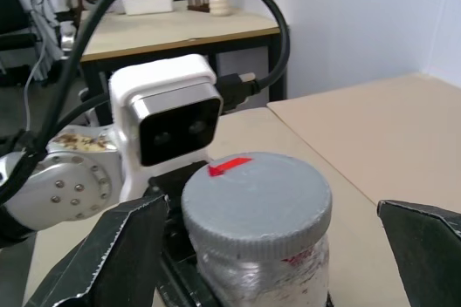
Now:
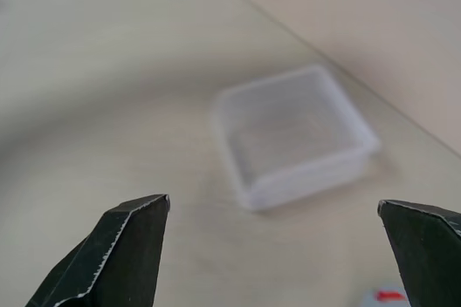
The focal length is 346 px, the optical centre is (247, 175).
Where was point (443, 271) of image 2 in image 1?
on the gripper
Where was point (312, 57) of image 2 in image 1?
hidden
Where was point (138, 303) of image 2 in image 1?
on the gripper
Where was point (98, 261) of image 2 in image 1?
on the gripper
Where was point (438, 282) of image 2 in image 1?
on the gripper
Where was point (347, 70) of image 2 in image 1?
out of view
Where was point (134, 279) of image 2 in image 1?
on the gripper
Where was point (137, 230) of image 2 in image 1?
on the gripper
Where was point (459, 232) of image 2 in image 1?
on the gripper
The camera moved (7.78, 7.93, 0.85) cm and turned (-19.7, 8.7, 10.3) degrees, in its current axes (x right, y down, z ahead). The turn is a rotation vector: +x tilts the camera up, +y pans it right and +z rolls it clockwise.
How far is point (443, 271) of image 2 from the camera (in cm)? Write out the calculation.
Same point in image 1: it moves with the camera, so can't triangulate
Depth by eye ≈ 7.3 cm
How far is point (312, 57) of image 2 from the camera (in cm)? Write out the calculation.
Same point in image 1: hidden, so can't triangulate
Depth by eye ≈ 35.4 cm
